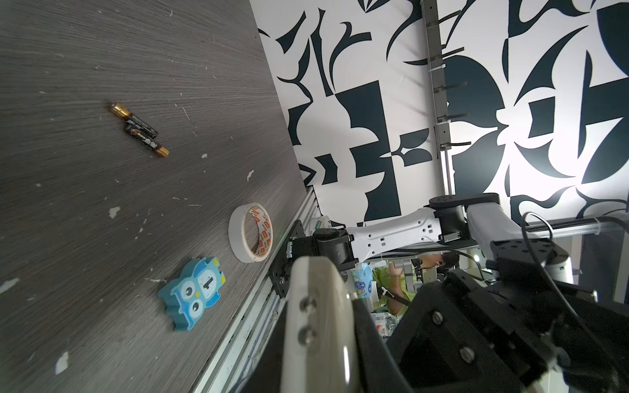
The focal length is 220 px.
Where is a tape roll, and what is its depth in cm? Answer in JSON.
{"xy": [252, 209], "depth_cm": 38.2}
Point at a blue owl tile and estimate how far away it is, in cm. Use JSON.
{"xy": [191, 293], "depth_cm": 23.8}
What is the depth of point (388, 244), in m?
0.455
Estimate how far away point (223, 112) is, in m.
0.378
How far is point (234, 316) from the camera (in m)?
0.317
